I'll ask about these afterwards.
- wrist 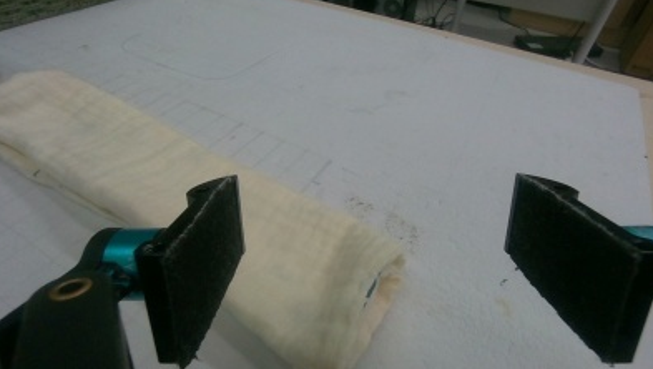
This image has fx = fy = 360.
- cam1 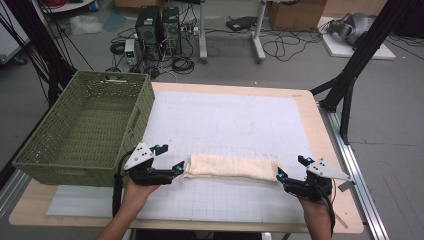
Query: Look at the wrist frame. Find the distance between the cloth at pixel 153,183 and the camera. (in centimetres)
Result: 19.2cm
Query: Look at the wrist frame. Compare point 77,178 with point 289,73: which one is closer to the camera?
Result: point 77,178
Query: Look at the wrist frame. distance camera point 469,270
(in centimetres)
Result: 18.7cm
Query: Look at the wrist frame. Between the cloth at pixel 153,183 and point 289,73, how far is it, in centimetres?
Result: 18.4cm
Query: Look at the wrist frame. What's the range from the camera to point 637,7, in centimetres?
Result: 182.2cm
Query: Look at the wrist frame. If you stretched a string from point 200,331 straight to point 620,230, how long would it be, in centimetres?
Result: 8.7cm
